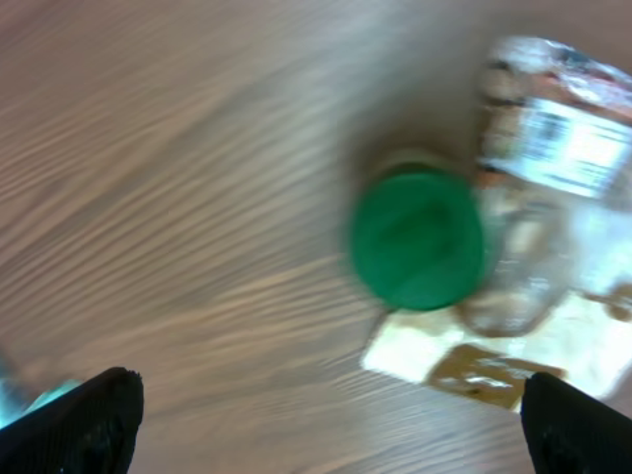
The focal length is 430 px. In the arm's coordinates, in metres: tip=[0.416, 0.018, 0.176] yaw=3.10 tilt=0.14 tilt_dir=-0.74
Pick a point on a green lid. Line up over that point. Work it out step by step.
Green lid: at (418, 231)
Going straight down, the gripper lands at: (359, 241)
Gap right in the image: about 0.025 m
Gap up in the image: about 0.006 m
Image right, in the arm's axes = (cos(yaw), sin(yaw)) = (cos(3.10), sin(3.10)) = (-0.999, 0.042)
Image up, in the arm's axes = (-sin(yaw), cos(yaw)) = (-0.042, -0.999)
Move = gap right * image right + gap up * image up = 0.025 * (-0.999, 0.042) + 0.006 * (-0.042, -0.999) = (-0.025, -0.005) m
New position = tip + move = (0.416, 0.018) + (-0.025, -0.005) = (0.391, 0.013) m
Distance to move = sqrt((-0.025)^2 + (-0.005)^2) = 0.025 m
Lined up to begin with (within 0.02 m)? 0.025 >= 0.02, so no
